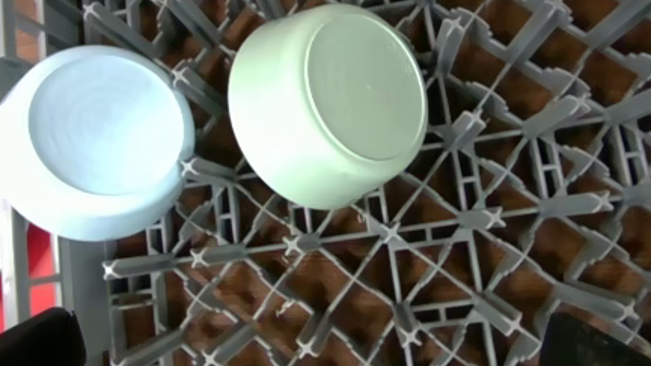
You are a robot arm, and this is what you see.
Need depth of the blue bowl near (103, 142) from the camera. Answer in cm.

The blue bowl near (103, 142) sits about 26.5 centimeters away.

How wide does the hand have to open to take the green bowl near (327, 104)? Answer in cm.

Something like 11.2 centimeters.

I'd like to know the distance between the blue bowl near (103, 142) and the green bowl near (327, 104). Answer in cm.

My estimate is 12.5 centimeters.

Tell me the distance between the camera and the green bowl near (327, 104). Answer in cm.

24.0 centimeters or so.

